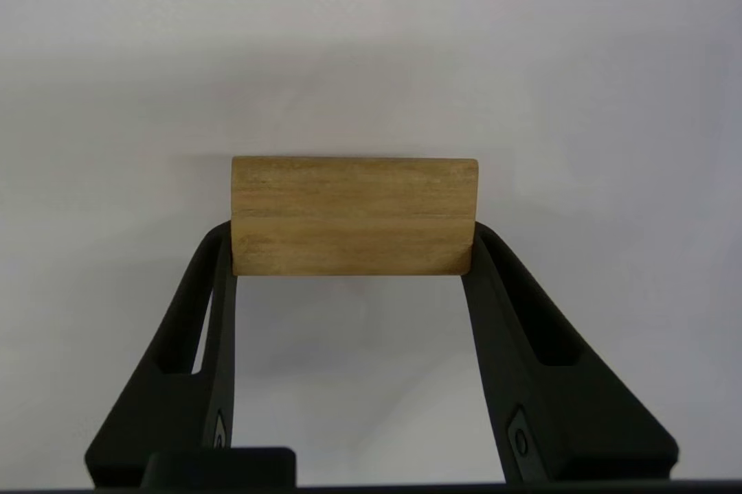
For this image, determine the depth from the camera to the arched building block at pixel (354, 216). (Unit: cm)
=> 11.3 centimeters
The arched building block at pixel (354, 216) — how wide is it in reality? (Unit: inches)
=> 1.2 inches
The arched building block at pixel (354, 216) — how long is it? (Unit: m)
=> 0.062 meters
